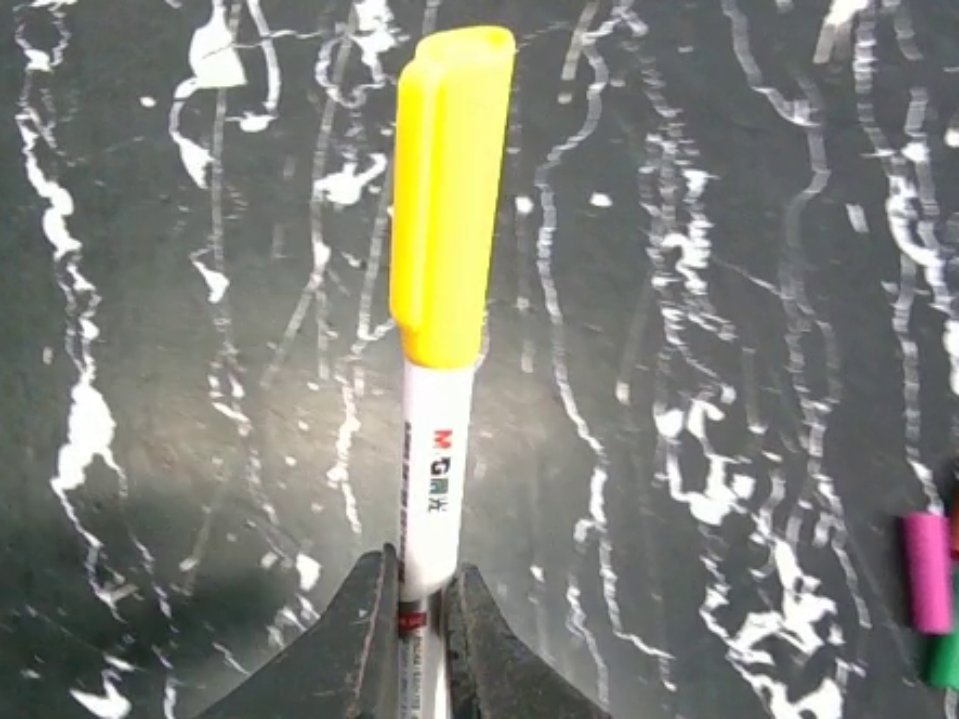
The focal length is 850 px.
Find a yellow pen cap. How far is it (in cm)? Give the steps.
Pixel: (455, 83)
Edges: (422, 364), (461, 28)
Size in pixels = sqrt((461 - 422)**2 + (364 - 28)**2) = 338 px
Physical size ~ 4.1 cm
Distance from the camera = focal length * physical size / size in pixels = 850 * 4.1 / 338 = 10.3 cm
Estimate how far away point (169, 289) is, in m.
0.23
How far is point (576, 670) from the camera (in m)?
0.26
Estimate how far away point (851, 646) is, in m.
0.29
